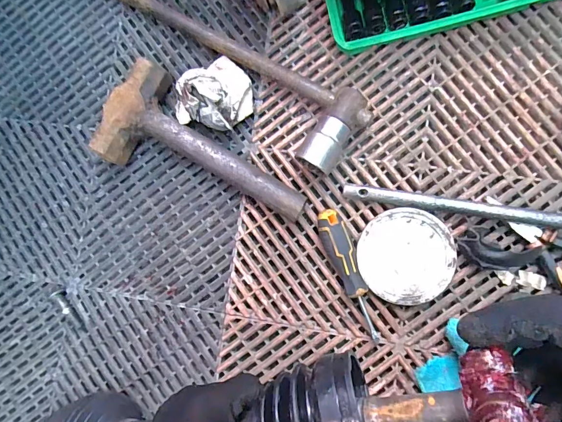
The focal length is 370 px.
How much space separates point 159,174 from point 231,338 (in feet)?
0.721

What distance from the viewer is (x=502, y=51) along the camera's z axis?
414 millimetres

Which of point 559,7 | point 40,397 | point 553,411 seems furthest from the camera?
point 40,397

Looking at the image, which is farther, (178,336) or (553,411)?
(178,336)

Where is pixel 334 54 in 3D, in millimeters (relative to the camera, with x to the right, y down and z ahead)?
(65, -187, 447)

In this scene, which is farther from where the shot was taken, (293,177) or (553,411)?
(293,177)

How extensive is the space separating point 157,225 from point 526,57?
47.0 cm

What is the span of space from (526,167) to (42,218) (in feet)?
1.931

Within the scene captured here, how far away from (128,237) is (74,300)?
0.102 metres

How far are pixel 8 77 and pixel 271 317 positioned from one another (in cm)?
48.0

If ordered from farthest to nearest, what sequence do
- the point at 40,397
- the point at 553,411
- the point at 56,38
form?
the point at 56,38 > the point at 40,397 > the point at 553,411

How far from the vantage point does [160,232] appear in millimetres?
464

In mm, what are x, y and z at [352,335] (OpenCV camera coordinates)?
(81, 141, 422)

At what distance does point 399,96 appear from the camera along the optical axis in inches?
17.06

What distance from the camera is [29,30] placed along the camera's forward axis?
52.4 cm

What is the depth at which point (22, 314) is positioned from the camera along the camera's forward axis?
47.9 centimetres

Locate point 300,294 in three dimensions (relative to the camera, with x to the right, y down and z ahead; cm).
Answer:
(2.3, 9.7, 43.1)

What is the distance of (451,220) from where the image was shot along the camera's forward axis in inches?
16.13

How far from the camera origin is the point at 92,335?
0.462m

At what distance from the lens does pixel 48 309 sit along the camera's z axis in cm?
47.8

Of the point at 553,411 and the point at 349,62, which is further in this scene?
the point at 349,62

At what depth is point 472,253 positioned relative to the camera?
15.20 inches

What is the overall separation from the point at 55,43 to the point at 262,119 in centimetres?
31.1
